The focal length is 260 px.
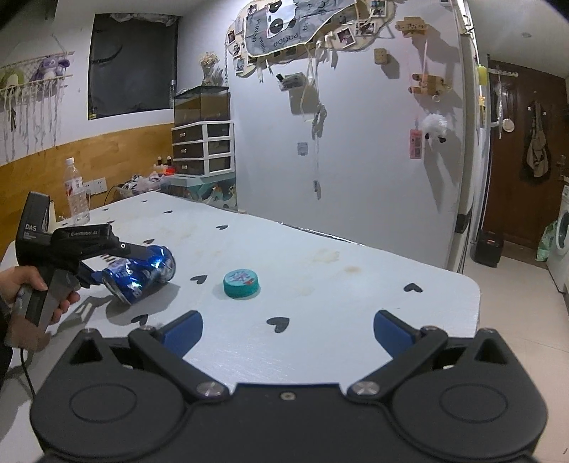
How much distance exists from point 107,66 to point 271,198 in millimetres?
1448

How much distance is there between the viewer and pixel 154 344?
0.075m

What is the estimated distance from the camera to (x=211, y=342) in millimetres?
268

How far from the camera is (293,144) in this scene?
44.90 inches

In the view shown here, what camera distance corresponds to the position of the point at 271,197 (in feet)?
4.407

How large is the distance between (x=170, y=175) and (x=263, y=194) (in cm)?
59.9

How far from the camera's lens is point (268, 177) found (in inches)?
51.58

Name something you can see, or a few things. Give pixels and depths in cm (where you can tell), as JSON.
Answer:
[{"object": "round teal plastic lid", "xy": [242, 282], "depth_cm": 34.6}, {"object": "can", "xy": [142, 272], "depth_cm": 30.9}, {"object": "white cap", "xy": [70, 161]}, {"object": "white washing machine", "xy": [561, 242]}, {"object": "cloth panda banner", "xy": [294, 25], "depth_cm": 86.4}, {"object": "dark wooden door", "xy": [523, 150]}]

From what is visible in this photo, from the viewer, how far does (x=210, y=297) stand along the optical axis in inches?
13.62

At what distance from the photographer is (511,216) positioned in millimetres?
2086

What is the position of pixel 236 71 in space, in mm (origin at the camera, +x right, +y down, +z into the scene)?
(-296, -952, 1188)

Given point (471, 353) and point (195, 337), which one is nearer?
point (471, 353)

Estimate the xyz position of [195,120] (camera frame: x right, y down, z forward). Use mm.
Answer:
(-502, -665, 1218)

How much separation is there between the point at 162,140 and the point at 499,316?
2504 millimetres

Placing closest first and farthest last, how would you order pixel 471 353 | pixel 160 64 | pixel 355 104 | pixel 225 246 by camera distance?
1. pixel 471 353
2. pixel 225 246
3. pixel 355 104
4. pixel 160 64

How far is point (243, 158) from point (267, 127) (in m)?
0.251

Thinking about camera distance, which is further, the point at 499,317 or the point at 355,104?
the point at 499,317

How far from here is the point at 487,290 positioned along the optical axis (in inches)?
60.44
